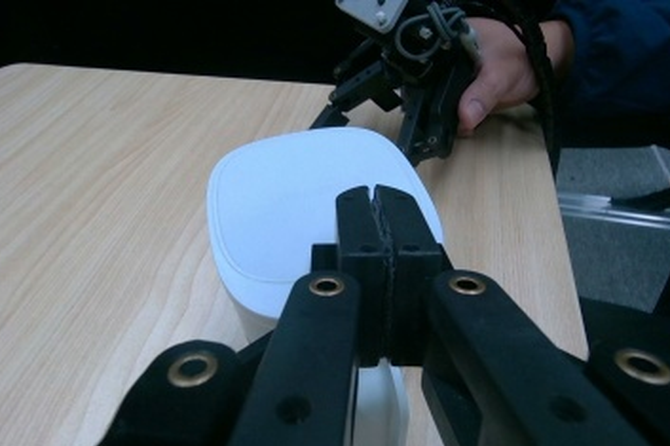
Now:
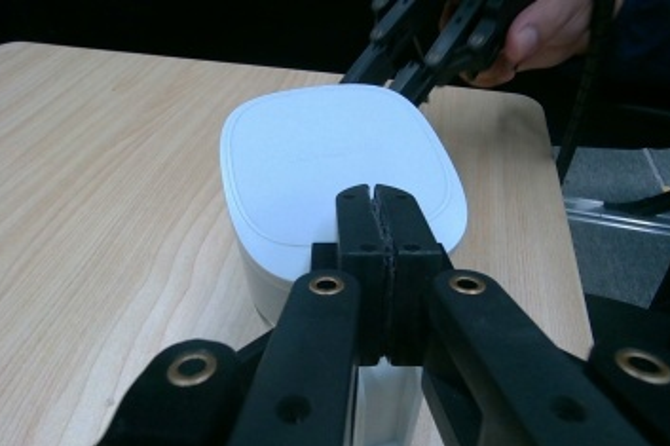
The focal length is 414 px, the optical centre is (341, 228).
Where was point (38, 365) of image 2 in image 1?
[41, 391]
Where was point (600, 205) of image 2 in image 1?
[607, 201]
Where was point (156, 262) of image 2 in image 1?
[155, 284]
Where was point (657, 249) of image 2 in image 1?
[666, 244]
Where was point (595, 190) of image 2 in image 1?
[601, 186]
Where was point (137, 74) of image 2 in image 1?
[135, 93]
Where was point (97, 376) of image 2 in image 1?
[98, 401]
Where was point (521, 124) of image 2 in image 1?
[516, 130]
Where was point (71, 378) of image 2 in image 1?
[72, 404]
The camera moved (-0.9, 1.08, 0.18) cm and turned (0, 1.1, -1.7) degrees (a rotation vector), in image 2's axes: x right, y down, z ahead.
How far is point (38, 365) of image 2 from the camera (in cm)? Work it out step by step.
In image 1: (41, 391)
Lens distortion: small
Corrected for the turn = (41, 391) rotated by (0, -1.1, 1.7) degrees = (24, 384)
Parallax in y = 384 - 365 = 19 px
Pixels from centre = 384 - 228 = 156 px
Depth = (focal length * move down - pixels from centre * move ahead) / parallax = (414 * 1.08 - 156 * 0.18) / 19 = (447.12 - 28.08) / 19 = 419.04 / 19 = 22.1 cm
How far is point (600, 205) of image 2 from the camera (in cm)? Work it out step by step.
In image 1: (607, 201)
Lens distortion: small
Corrected for the turn = (607, 201) rotated by (0, -1.1, 1.7) degrees = (597, 209)
Parallax in y = 209 - 205 = 4 px, too small to triangulate
Depth ~ 106.1 cm
